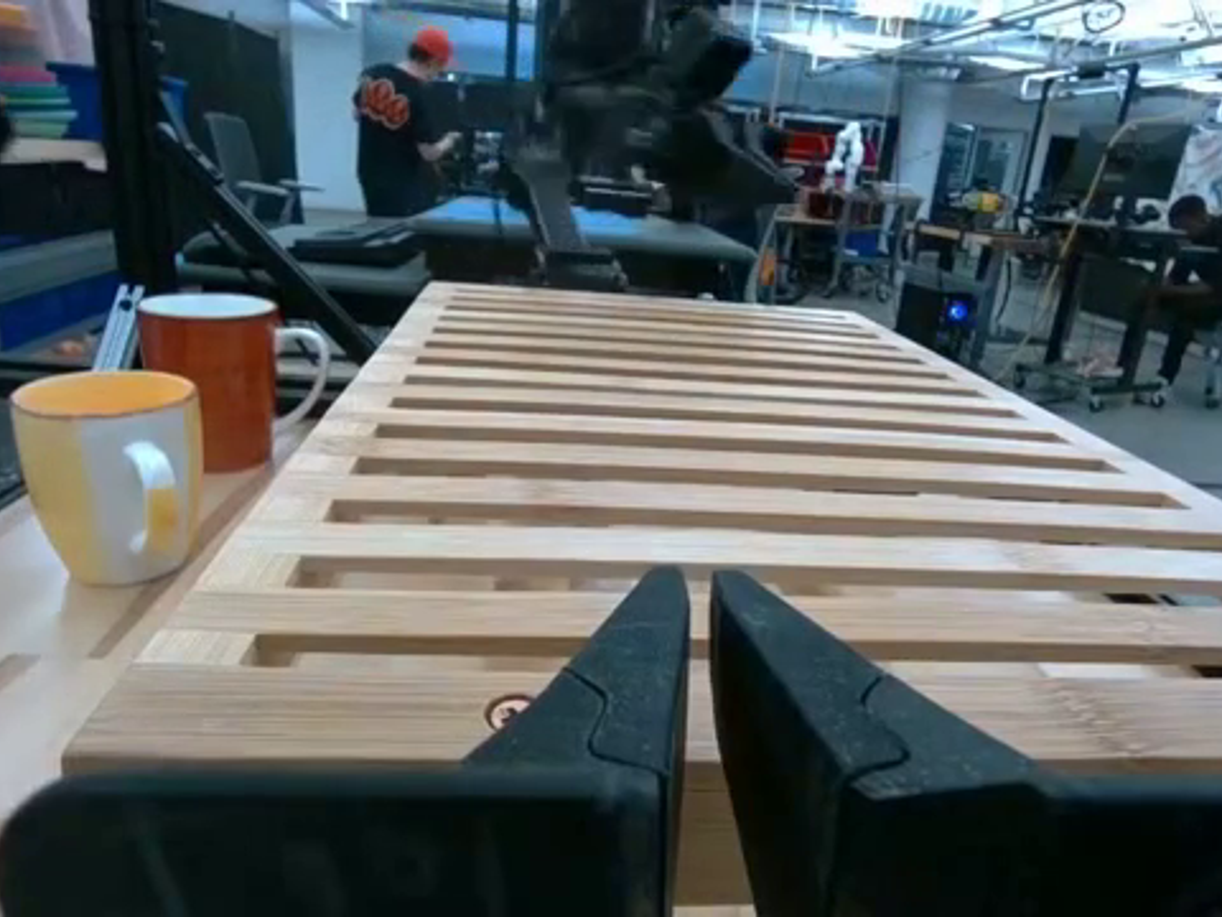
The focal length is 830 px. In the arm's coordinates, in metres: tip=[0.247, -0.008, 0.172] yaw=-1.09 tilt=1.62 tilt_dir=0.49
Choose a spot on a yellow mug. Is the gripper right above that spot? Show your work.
Yellow mug: pixel (110, 431)
Where the gripper would land: (684, 745)
Offset right in the image ~ -0.267 m
Offset up in the image ~ 0.302 m
Image right, in the arm's axes = (cos(yaw), sin(yaw)) = (cos(-1.09), sin(-1.09)) = (0.462, -0.887)
Image up, in the arm's axes = (-sin(yaw), cos(yaw)) = (0.887, 0.462)
Move = offset right * image right + offset up * image up = -0.267 * (0.462, -0.887) + 0.302 * (0.887, 0.462) = (0.145, 0.376) m
Target = tip + move = (0.247, -0.008) + (0.145, 0.376) = (0.392, 0.368) m
Distance to move = sqrt(0.145**2 + 0.376**2) = 0.403 m
Lined up (within 0.02 m)? 0.403 >= 0.02, so no
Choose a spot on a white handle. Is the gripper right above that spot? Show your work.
White handle: pixel (161, 497)
Where the gripper would land: (684, 745)
Offset right in the image ~ -0.248 m
Offset up in the image ~ 0.309 m
Image right, in the arm's axes = (cos(yaw), sin(yaw)) = (cos(-1.09), sin(-1.09)) = (0.462, -0.887)
Image up, in the arm's axes = (-sin(yaw), cos(yaw)) = (0.887, 0.462)
Move = offset right * image right + offset up * image up = -0.248 * (0.462, -0.887) + 0.309 * (0.887, 0.462) = (0.160, 0.363) m
Target = tip + move = (0.247, -0.008) + (0.160, 0.363) = (0.407, 0.355) m
Distance to move = sqrt(0.160**2 + 0.363**2) = 0.397 m
Lined up (within 0.02 m)? 0.397 >= 0.02, so no
